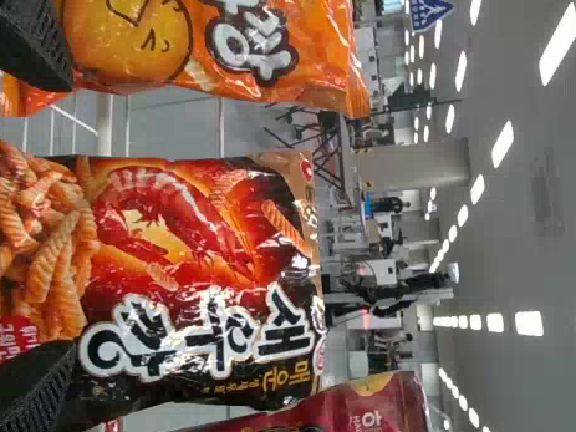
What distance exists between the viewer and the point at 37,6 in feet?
0.406

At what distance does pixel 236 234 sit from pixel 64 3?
0.166m

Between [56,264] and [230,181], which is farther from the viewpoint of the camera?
[230,181]

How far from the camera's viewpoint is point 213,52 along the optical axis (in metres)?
0.293

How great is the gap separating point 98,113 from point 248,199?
0.504 feet

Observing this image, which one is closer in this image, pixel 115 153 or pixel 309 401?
pixel 309 401

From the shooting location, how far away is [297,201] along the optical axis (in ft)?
1.019

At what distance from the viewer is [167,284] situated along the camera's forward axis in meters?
0.255

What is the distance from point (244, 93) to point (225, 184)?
0.200 feet

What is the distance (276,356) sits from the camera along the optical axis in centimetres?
27.6

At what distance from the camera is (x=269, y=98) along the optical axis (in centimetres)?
31.2

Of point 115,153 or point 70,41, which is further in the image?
point 115,153

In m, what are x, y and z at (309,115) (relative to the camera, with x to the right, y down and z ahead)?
(0.229, -1.120, 5.450)

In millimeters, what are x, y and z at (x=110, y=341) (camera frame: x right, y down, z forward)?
(-87, 61, 236)

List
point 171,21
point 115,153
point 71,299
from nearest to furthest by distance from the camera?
point 71,299
point 171,21
point 115,153

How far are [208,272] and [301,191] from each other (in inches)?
3.39

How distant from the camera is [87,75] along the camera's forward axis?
278mm

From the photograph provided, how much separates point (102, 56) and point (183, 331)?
16.1 centimetres

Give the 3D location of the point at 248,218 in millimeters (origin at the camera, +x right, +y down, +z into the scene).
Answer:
(-24, 1, 287)

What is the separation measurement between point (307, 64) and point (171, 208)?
12.6 centimetres

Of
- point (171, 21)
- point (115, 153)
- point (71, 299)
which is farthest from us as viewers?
point (115, 153)

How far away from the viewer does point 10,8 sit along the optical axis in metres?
0.113

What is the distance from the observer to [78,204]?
0.256 metres
